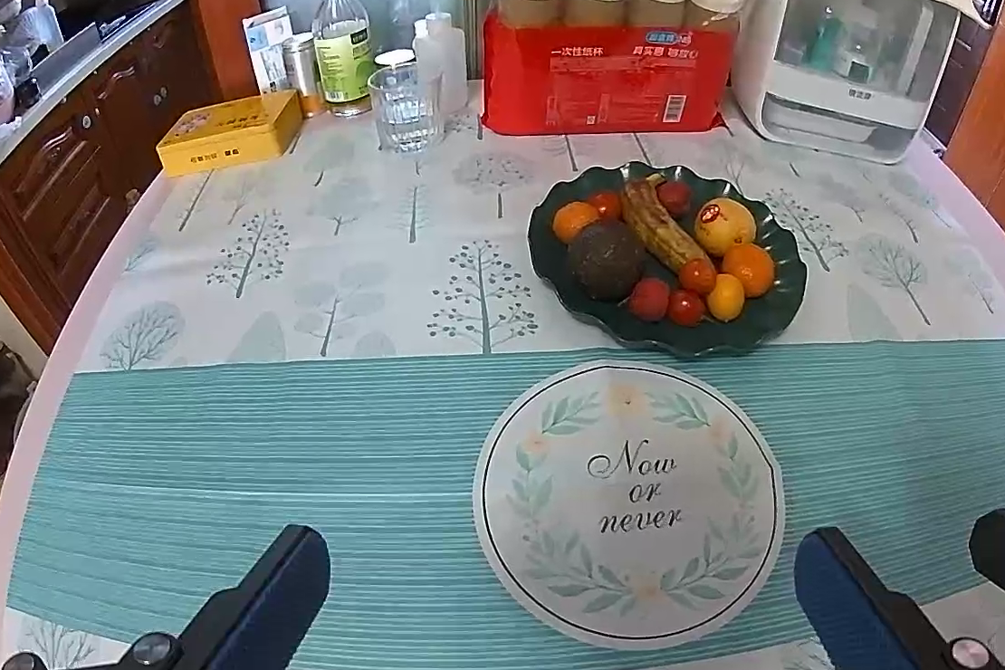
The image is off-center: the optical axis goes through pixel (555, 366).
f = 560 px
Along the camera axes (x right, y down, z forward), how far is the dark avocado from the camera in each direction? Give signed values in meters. (0.038, -0.086, 0.402)
